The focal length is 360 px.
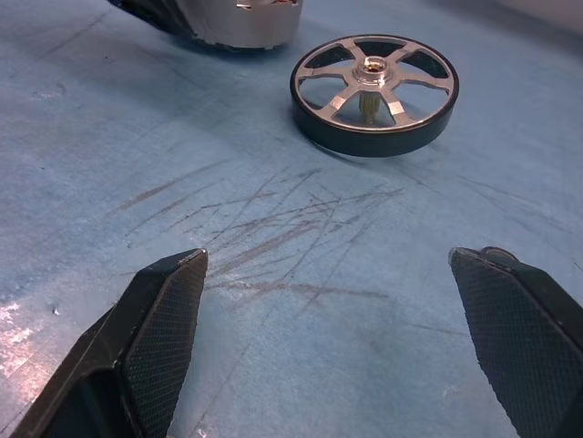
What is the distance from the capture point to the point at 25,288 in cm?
11.0

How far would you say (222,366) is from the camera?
4.16 inches

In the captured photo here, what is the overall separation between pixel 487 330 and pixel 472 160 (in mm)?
140

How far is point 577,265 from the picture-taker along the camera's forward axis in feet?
0.526

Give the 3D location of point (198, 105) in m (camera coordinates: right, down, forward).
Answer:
(-0.046, -0.060, 0.186)

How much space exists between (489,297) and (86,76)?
0.676ft

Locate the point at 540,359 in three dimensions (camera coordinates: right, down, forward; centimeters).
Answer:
(4.8, 2.6, 6.7)

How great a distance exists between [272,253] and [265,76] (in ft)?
0.433

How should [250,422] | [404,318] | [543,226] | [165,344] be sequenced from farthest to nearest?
[543,226] > [404,318] > [250,422] > [165,344]

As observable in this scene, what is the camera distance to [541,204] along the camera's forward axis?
18.5 cm

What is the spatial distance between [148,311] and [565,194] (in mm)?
222

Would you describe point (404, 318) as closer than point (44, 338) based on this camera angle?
No

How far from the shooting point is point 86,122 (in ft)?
0.531

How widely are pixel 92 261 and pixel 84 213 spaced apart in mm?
22

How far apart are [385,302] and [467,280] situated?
37mm

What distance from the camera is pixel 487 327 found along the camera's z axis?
0.086 metres

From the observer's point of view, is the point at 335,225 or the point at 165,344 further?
the point at 335,225

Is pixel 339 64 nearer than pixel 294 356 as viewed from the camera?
No

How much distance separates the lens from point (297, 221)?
147 millimetres

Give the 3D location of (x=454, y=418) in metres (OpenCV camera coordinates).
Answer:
(0.050, 0.059, 0.107)

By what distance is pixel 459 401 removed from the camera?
0.364 feet

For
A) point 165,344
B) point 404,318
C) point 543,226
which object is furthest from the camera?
point 543,226

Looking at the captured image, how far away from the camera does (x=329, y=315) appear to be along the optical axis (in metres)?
0.122
